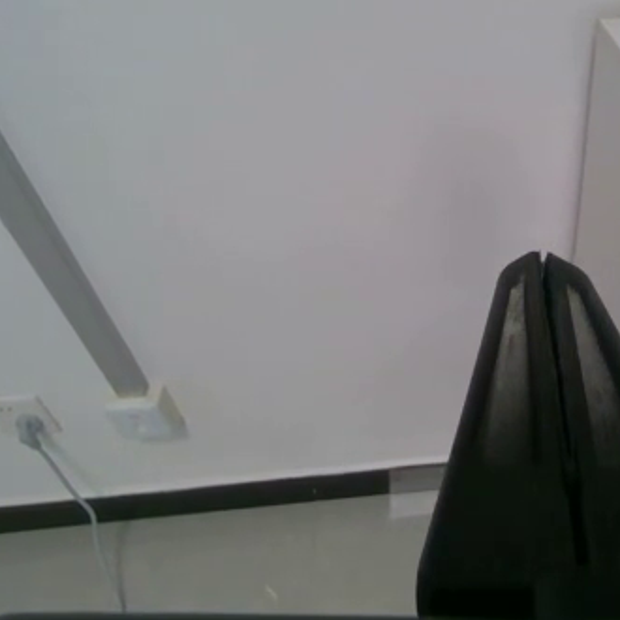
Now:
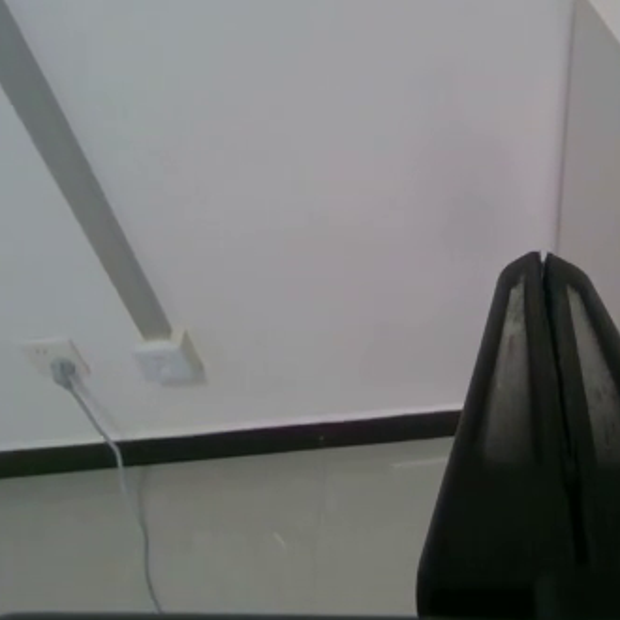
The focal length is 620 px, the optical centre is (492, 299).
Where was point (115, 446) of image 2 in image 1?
[86, 503]
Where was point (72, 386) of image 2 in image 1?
[40, 444]
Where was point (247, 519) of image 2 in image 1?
[231, 583]
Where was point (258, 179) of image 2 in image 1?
[239, 229]
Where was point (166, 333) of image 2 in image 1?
[142, 389]
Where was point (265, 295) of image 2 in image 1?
[250, 349]
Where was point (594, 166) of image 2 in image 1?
[617, 224]
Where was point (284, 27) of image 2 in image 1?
[266, 65]
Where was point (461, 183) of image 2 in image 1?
[464, 231]
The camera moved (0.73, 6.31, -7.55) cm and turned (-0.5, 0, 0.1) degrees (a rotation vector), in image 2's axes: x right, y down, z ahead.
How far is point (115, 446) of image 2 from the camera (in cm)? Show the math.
In image 1: (86, 503)
Lens distortion: small
With the camera's turn undone = (86, 503) rotated by (0.5, 0, -0.1) degrees = (87, 498)
Disparity in y = 498 - 446 = 52 px
Pixels from centre = 498 - 299 = 199 px
Depth = (focal length * move down - pixels from centre * move ahead) / disparity = (620 * 6.31 - 199 * (-7.55)) / 52 = (3912.2 - (-1502.45)) / 52 = 5414.65 / 52 = 104.1 cm
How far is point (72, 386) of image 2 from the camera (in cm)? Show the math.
In image 1: (40, 444)
Lens distortion: small
With the camera's turn undone = (40, 444) rotated by (0.5, 0, -0.1) degrees = (41, 439)
Disparity in y = 439 - 386 = 53 px
Pixels from centre = 439 - 299 = 140 px
Depth = (focal length * move down - pixels from centre * move ahead) / disparity = (620 * 6.31 - 140 * (-7.55)) / 53 = (3912.2 - (-1057)) / 53 = 4969.2 / 53 = 93.8 cm
